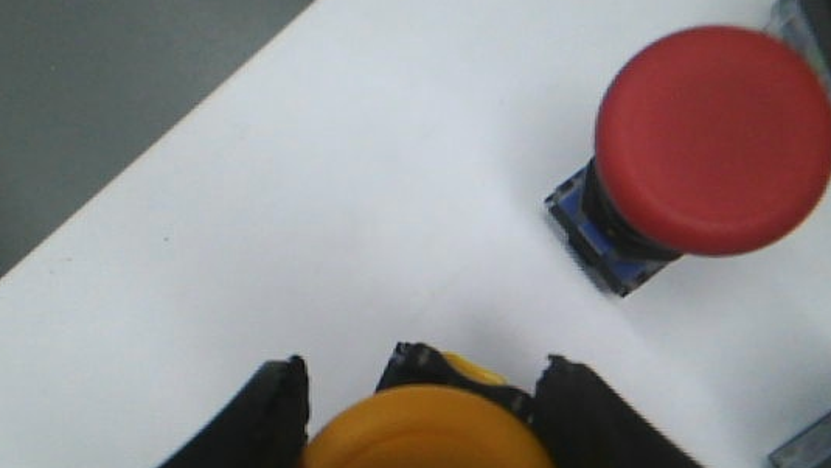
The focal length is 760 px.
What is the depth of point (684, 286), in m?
0.20
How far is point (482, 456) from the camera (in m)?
0.10
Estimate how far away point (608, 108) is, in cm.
12.9
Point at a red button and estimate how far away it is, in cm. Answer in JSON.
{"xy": [718, 125], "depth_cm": 12.4}
